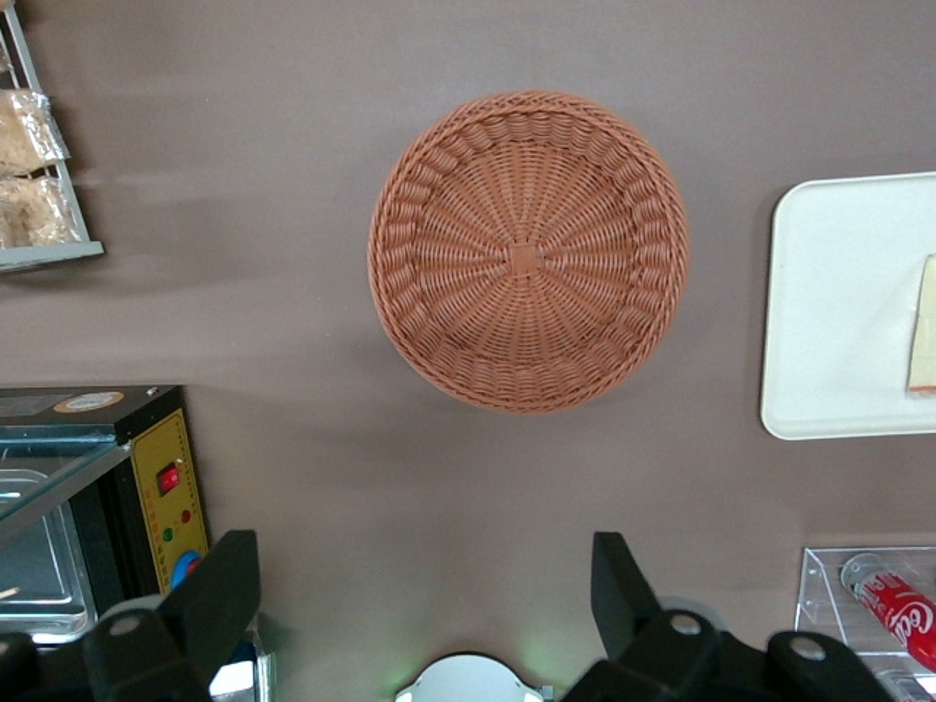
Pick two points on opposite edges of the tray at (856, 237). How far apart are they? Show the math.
Actual size ≈ 26.7 cm
Opposite edges: (848, 179), (848, 436)
Size in the image = 436 − 179 = 257 px
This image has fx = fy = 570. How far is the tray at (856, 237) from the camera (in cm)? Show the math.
Distance = focal length × actual size ÷ size in the image = 570 × 26.7 ÷ 257 = 59.2 cm
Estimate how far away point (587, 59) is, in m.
0.53
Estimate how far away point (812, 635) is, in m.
0.10
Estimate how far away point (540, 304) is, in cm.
57.3
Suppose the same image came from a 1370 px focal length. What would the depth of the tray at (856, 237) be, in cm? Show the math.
Distance = focal length × actual size ÷ size in the image = 1370 × 26.7 ÷ 257 = 142.3 cm
